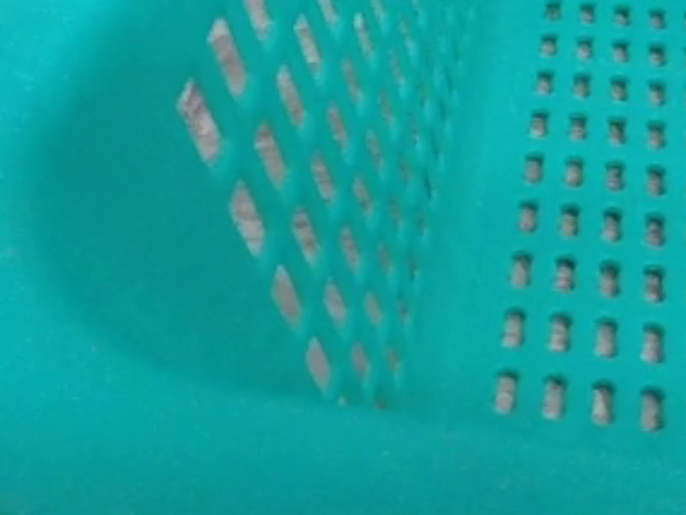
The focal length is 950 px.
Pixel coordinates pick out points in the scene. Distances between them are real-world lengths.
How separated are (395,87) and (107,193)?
102 millimetres

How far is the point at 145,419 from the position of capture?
2.40 inches

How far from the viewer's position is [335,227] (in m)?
0.148

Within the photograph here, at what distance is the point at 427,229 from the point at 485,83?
5.4 centimetres

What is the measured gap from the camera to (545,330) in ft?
0.594

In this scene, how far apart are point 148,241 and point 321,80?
6.1 cm

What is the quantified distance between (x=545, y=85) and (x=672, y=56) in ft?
0.110

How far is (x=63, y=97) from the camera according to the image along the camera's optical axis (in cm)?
8.4

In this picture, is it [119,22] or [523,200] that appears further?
[523,200]

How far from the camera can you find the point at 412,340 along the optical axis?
17.8 cm

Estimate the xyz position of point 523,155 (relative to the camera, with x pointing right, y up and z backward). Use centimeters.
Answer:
(4.1, 2.3, -21.4)

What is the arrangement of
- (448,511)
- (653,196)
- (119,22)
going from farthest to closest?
(653,196), (119,22), (448,511)

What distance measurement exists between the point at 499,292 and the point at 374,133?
1.70 inches

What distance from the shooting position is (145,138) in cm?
9.5

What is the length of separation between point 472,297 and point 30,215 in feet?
0.405

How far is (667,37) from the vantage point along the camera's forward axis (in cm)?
24.0

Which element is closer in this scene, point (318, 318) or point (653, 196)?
point (318, 318)

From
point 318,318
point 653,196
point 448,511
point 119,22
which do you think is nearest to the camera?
point 448,511

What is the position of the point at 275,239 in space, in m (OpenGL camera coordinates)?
(-0.009, 0.002, -0.125)

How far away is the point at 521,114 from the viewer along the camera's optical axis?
0.729ft

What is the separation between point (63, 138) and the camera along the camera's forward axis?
0.271 feet

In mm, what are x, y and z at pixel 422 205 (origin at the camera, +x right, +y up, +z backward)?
(16, 10, -190)

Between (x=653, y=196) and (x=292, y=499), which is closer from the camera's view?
(x=292, y=499)
